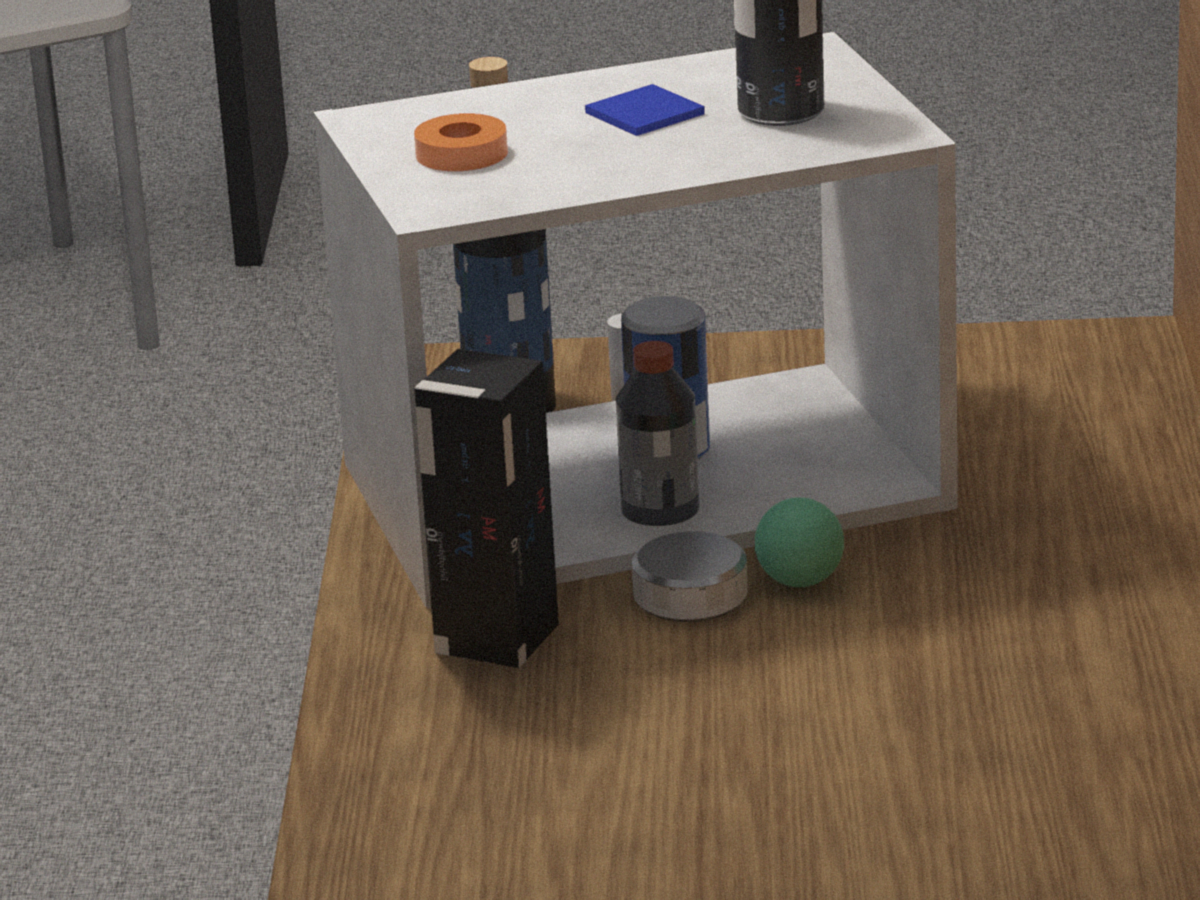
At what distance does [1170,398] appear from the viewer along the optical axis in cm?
305.6

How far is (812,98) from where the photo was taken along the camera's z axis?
2811mm

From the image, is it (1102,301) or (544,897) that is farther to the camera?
(1102,301)

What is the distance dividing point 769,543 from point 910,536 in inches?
5.78

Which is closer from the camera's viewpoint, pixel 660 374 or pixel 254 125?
pixel 660 374

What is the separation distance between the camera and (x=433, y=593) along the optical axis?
271.2cm

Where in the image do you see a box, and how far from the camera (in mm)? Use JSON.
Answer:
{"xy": [487, 506], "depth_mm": 2658}

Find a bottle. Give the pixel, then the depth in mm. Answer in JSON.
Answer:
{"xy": [657, 441], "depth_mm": 2836}

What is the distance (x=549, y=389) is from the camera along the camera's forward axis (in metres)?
3.077

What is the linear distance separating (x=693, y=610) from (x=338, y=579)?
28.4 centimetres

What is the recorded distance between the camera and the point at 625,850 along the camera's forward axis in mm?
2486

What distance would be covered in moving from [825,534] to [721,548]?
0.080 metres

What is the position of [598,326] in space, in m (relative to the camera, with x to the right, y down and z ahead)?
(-0.002, -0.158, 4.808)

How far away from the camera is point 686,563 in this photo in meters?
2.767

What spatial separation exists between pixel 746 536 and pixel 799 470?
0.358 ft

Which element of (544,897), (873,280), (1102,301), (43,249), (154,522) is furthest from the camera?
(43,249)

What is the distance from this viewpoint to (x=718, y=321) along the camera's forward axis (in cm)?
480.4

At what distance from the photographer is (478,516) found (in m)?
2.665

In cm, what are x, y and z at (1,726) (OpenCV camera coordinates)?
(-63.3, 29.3, 396.9)
